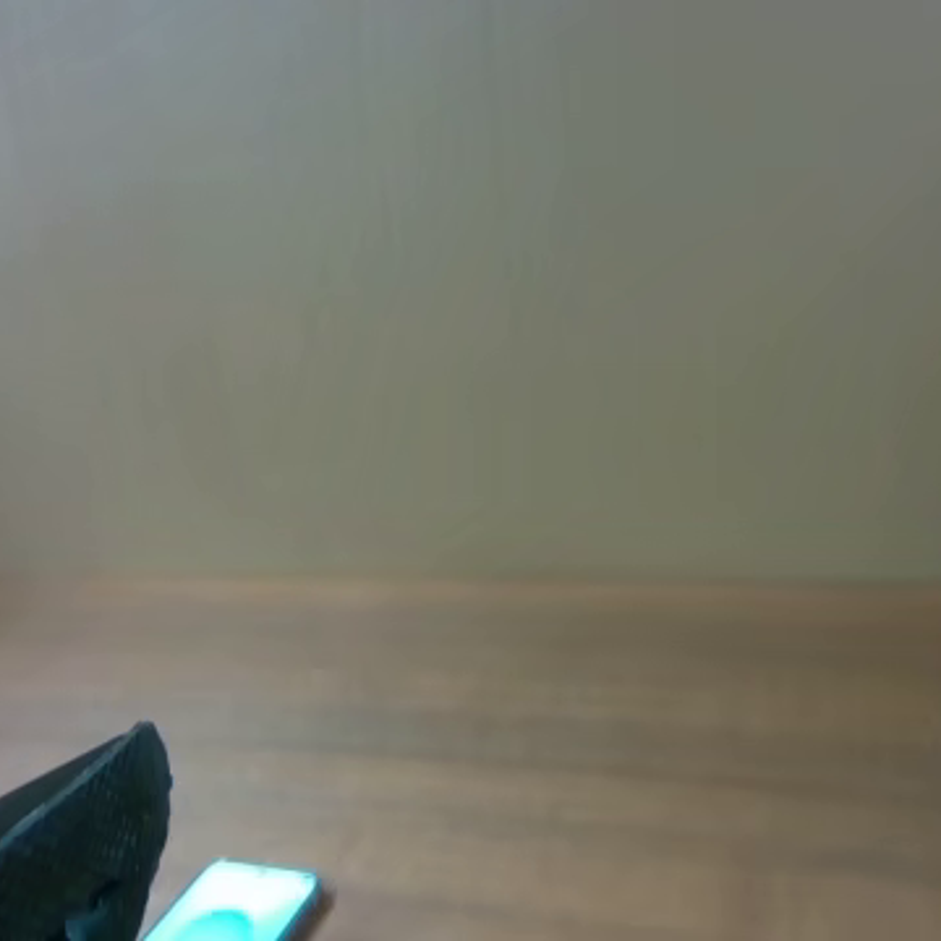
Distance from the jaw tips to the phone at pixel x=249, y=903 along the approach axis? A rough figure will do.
~21cm.
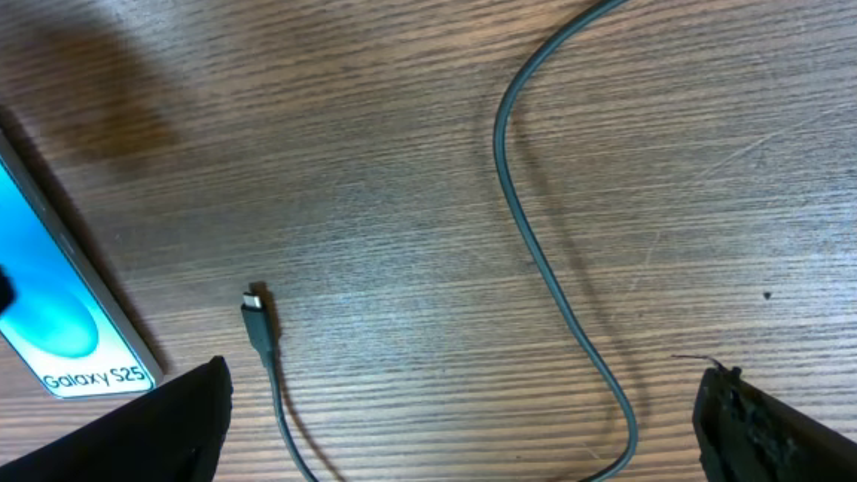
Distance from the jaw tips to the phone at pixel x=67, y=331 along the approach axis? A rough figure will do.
~11cm.
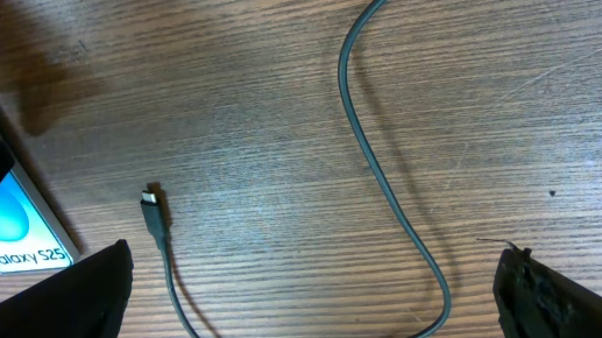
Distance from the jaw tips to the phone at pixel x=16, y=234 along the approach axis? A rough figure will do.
~11cm.
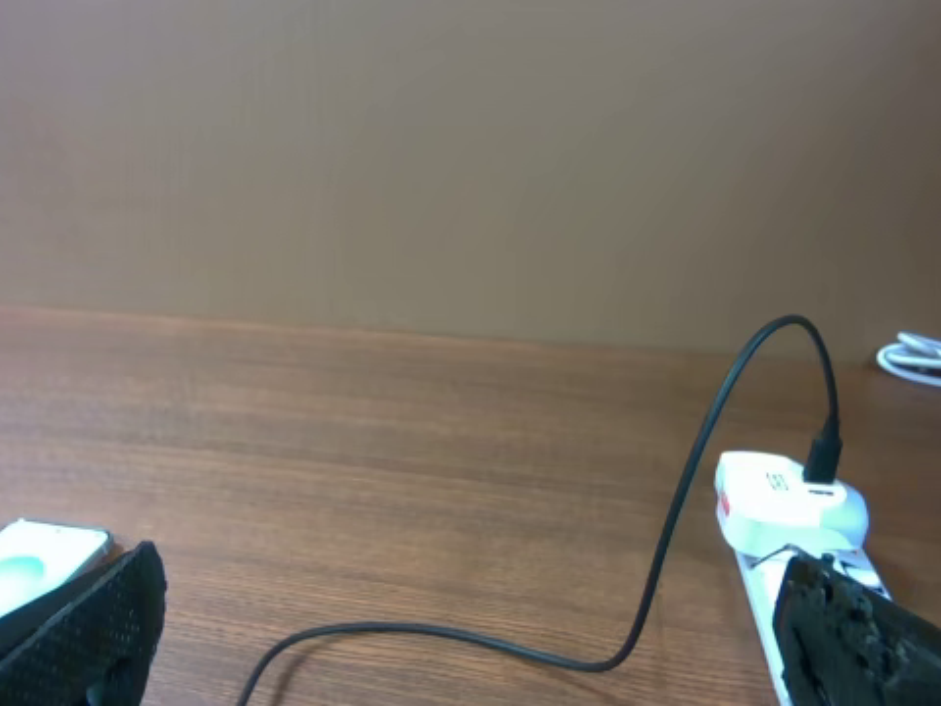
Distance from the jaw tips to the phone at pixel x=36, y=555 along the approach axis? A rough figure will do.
~19cm.
